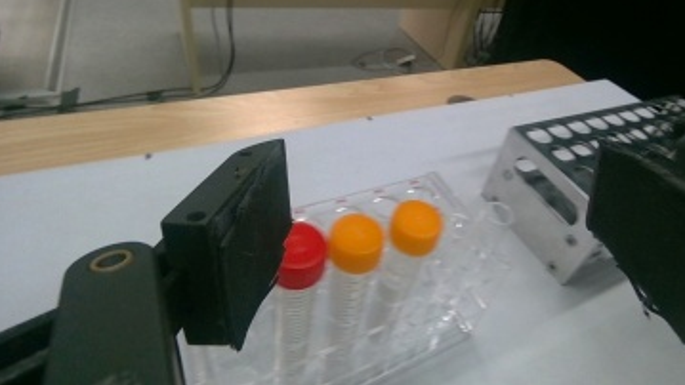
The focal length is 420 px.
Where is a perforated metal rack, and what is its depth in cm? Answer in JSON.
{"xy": [540, 174], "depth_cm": 32.3}
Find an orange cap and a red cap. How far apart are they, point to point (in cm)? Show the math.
Orange cap: pixel (418, 225), depth ≈ 16.0 cm
Red cap: pixel (300, 267), depth ≈ 13.1 cm
Offset across the image ≈ 4.0 cm
Depth offset = 16.0 - 13.1 = 2.9 cm
Straight-line distance = √(offset across the image² + depth offset²) = √(4.0² + 2.9²) = 4.9 cm
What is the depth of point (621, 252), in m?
0.091
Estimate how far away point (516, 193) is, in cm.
32.8
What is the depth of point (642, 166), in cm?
8.5
